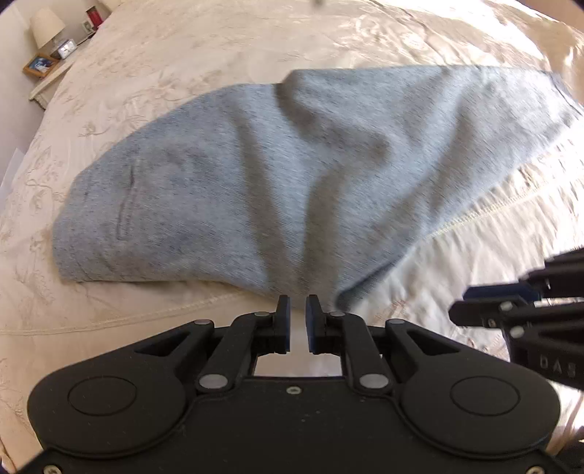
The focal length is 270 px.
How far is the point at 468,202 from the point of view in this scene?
0.22 m

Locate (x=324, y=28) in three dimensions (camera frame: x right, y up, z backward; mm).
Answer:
(47, 358, -361)

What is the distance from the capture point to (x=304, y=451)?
41 millimetres

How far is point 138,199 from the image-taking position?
0.21m

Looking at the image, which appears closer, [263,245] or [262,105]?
[263,245]

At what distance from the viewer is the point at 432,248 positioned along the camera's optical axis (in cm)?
21.0

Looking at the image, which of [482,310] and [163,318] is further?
[163,318]

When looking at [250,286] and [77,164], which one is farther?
[77,164]

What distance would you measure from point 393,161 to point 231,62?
28.4cm

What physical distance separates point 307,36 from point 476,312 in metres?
0.44

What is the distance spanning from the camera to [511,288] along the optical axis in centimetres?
12.2

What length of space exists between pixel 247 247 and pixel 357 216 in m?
0.09

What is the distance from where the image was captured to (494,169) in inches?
9.09

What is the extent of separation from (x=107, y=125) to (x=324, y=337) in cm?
42.6

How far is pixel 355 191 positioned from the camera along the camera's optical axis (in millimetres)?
221

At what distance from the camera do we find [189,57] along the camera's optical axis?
0.36 meters

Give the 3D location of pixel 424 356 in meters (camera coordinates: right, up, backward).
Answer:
(0.036, -0.033, -0.065)

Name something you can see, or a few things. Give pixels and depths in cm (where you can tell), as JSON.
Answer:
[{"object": "white bedside table", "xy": [50, 82]}, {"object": "lamp", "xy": [45, 26]}, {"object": "heathered grey knit pants", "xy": [255, 175], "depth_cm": 23.3}, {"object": "cream embroidered bedspread", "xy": [164, 54], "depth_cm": 39.1}]
